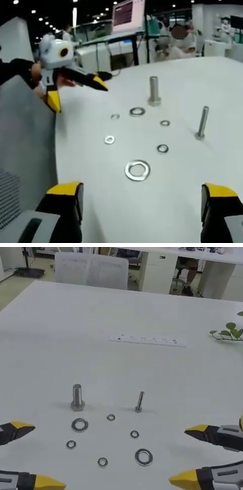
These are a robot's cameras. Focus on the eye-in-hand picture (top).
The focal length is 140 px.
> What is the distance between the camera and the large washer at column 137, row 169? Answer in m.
0.192 m
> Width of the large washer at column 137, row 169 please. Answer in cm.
3.5 cm
